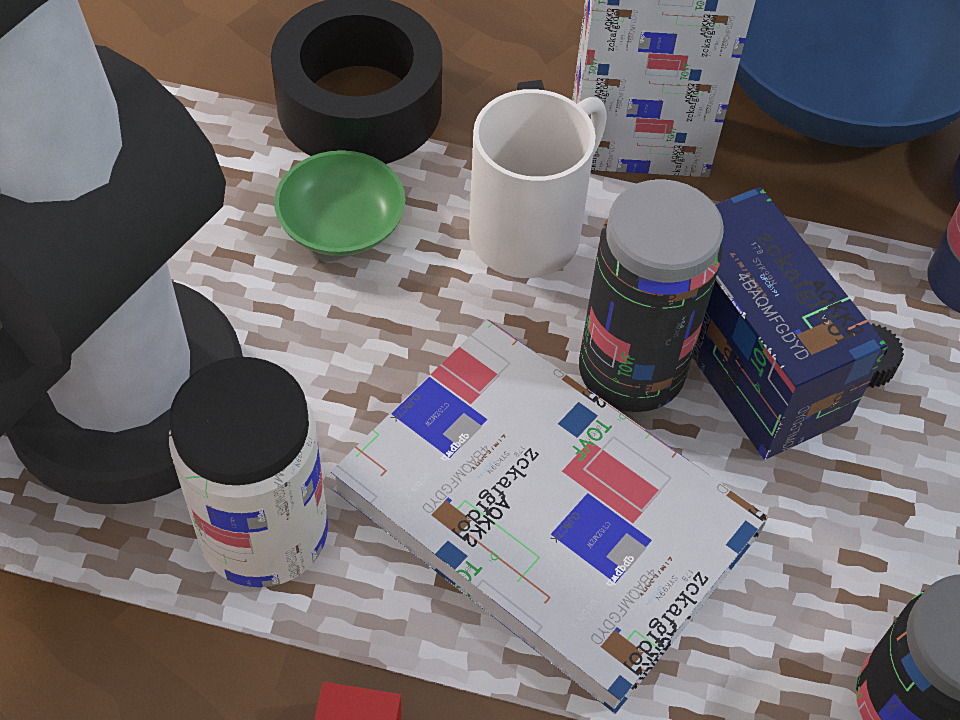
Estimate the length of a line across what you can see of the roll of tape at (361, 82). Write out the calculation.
Physical span ~ 11.0 cm
Edges: (274, 82), (441, 82)
Apparent span = 441 - 274 = 167 px
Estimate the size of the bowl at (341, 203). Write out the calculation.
Physical span ~ 8.3 cm
Edges: (274, 203), (404, 203)
Apparent span = 404 - 274 = 130 px
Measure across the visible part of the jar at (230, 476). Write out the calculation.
Physical span ~ 6.8 cm
Edges: (182, 489), (318, 455)
Apparent span = sqrt((318 - 182)**2 + (489 - 455)**2) = 140 px
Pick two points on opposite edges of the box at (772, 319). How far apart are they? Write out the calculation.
Physical span ~ 10.0 cm
Edges: (704, 374), (830, 274)
Apparent span = sqrt((830 - 704)**2 + (374 - 274)**2) = 161 px
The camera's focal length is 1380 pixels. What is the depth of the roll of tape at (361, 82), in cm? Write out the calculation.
Distance from the camera = focal length * physical span / apparent span = 1380 * 11.0 / 167 = 90.9 cm
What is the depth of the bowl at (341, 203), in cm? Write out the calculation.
Distance from the camera = focal length * physical span / apparent span = 1380 * 8.3 / 130 = 88.1 cm
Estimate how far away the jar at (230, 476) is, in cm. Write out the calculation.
Distance from the camera = focal length * physical span / apparent span = 1380 * 6.8 / 140 = 67.0 cm
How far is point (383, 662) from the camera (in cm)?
73.8
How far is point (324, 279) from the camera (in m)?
0.875
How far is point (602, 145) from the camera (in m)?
0.913
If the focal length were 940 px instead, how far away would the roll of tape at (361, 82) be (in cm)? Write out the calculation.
Distance from the camera = focal length * physical span / apparent span = 940 * 11.0 / 167 = 61.9 cm
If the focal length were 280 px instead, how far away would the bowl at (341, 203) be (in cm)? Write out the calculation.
Distance from the camera = focal length * physical span / apparent span = 280 * 8.3 / 130 = 17.9 cm
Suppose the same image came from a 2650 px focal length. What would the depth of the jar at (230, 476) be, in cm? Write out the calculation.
Distance from the camera = focal length * physical span / apparent span = 2650 * 6.8 / 140 = 128.7 cm
